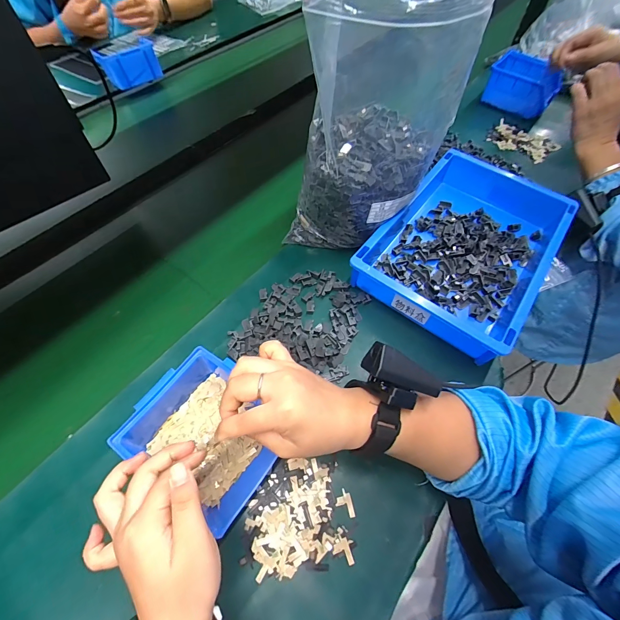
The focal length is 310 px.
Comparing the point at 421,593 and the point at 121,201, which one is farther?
the point at 121,201

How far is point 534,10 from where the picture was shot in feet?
2.568

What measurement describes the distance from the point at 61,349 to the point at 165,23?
1.164 meters

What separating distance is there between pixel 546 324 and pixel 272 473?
2.213 ft

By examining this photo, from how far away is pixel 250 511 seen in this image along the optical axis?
31.8 centimetres

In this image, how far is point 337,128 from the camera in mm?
405

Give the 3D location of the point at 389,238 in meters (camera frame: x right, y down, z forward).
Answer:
(0.126, -0.113, 0.497)

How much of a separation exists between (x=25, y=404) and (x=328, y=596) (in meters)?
0.393

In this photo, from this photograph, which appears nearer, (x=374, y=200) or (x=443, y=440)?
(x=443, y=440)

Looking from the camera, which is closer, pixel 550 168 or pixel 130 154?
pixel 550 168

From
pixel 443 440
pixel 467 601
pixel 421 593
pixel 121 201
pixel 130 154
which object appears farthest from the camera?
pixel 130 154

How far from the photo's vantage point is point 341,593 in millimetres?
290

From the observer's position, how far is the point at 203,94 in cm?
82.6

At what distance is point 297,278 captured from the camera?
463 mm

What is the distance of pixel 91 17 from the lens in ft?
2.815

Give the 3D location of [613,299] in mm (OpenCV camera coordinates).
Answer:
(543, -18, 561)

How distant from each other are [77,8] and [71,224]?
2.531 feet

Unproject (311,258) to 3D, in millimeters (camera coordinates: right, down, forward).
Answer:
(2, -82, 495)

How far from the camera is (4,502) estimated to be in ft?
1.036

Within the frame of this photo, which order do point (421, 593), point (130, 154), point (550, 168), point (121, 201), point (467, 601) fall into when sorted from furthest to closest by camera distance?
point (130, 154)
point (550, 168)
point (121, 201)
point (421, 593)
point (467, 601)

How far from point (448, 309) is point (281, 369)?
271mm

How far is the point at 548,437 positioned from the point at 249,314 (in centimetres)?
34.7

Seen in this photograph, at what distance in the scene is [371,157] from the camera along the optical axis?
39.0cm
